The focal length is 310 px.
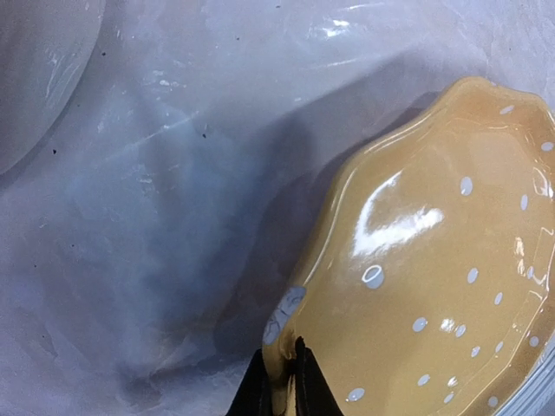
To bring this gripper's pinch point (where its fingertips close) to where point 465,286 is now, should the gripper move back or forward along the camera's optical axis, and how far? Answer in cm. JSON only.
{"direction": "forward", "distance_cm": 2.2}

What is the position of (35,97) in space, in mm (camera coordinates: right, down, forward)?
(-73, -33, 67)

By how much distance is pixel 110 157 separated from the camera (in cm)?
7.9

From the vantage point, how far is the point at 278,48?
85mm

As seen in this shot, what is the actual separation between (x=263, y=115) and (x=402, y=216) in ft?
0.192

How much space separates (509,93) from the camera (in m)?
0.104

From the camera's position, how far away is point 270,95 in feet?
0.287

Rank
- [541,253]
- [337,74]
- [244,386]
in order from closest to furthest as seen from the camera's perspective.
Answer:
[244,386] < [337,74] < [541,253]

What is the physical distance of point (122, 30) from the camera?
7.3 cm

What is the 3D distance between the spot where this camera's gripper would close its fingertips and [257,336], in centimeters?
1.2

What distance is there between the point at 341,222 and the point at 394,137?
1.32 inches

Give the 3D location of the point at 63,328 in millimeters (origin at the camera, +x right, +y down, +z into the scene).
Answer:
(-75, 42, 83)

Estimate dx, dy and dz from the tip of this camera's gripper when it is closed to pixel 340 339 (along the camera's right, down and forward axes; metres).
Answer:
(0.021, -0.003, 0.010)

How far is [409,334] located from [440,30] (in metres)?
0.126

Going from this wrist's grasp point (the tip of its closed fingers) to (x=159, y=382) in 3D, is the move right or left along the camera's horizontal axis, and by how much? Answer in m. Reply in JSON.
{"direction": "left", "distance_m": 0.045}

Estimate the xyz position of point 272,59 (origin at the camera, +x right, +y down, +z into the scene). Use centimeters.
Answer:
(-0.2, -4.5, 8.6)

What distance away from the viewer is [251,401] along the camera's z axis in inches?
2.53

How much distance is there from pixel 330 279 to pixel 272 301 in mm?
21

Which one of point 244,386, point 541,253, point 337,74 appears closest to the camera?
point 244,386

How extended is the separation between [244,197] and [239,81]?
3.4 centimetres

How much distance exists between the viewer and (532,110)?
0.344ft

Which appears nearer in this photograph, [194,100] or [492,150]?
[194,100]

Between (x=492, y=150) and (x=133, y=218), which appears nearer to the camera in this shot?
(x=133, y=218)

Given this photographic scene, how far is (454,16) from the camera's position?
9.8 centimetres

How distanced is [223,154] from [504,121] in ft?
0.395

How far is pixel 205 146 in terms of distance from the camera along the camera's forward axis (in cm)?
8.6
